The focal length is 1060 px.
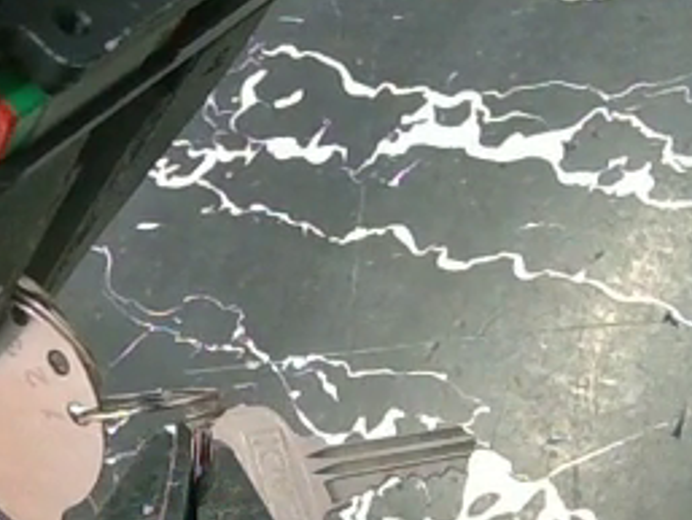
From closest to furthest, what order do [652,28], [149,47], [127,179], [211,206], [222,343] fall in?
1. [149,47]
2. [127,179]
3. [652,28]
4. [222,343]
5. [211,206]

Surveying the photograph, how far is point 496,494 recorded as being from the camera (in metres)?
0.272

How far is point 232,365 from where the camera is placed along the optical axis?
0.337 m

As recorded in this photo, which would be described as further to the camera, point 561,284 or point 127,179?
point 561,284

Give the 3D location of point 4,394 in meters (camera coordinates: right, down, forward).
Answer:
(-0.053, 0.021, 0.159)

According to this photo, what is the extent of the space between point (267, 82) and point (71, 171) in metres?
0.271

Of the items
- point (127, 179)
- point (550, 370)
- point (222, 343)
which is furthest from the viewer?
point (222, 343)

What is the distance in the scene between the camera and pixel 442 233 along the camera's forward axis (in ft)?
1.039

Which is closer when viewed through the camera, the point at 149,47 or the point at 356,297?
the point at 149,47

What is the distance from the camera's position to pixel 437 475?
28.2 centimetres

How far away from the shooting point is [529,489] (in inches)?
10.57

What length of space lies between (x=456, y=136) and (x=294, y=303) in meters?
0.071

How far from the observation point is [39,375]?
0.153 metres

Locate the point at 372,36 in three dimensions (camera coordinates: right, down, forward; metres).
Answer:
(0.008, -0.075, 0.368)

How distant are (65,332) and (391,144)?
0.680 ft

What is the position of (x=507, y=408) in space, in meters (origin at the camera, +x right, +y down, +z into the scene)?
(0.042, 0.039, 0.282)

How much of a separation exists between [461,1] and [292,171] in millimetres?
76

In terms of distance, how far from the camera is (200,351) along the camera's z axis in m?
0.347

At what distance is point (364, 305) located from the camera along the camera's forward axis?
32.0cm

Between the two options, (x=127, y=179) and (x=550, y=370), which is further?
(x=550, y=370)

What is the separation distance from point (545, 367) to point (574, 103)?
0.079 metres

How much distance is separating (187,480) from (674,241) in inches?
7.41

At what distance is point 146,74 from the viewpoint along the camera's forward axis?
116 millimetres
